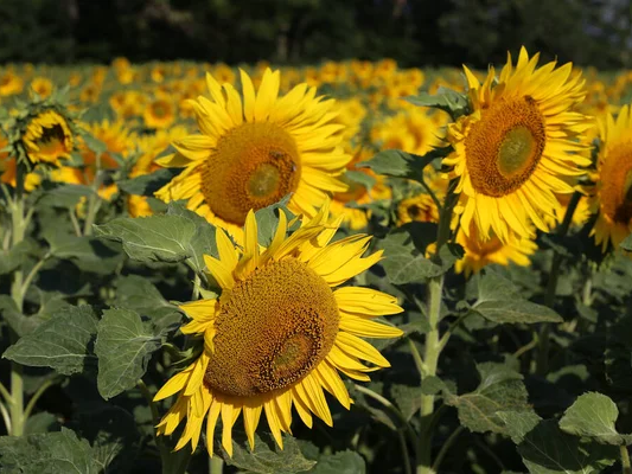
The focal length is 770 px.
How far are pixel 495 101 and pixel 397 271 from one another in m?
0.48

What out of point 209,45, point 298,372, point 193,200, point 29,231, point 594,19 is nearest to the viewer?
point 298,372

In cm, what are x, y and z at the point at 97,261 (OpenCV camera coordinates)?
(-68, 8, 239)

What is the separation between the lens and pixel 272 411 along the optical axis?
1531 mm

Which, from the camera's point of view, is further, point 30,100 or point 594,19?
point 594,19

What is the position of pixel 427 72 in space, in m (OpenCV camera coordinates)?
(1.69, -2.49, 11.76)

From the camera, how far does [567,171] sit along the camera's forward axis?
2.09 m

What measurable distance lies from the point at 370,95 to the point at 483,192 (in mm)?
6778

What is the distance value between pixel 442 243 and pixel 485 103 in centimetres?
38

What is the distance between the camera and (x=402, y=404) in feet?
7.09

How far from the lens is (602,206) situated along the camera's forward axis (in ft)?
7.54

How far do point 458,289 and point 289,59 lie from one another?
28571mm

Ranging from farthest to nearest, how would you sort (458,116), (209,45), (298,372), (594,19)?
(594,19)
(209,45)
(458,116)
(298,372)

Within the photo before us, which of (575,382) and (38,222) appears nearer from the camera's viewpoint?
(575,382)

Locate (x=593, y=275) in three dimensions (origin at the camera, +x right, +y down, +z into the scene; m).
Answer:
(1.14, 0.16, 3.20)

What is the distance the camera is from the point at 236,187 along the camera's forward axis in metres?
2.19

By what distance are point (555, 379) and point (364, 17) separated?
40.0 metres

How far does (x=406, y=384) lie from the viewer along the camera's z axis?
2.24 meters

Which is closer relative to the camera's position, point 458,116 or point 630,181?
point 458,116

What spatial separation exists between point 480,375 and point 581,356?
48cm

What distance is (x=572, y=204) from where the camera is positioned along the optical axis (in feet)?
7.98

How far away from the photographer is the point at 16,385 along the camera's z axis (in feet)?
7.48

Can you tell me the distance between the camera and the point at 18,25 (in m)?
30.0
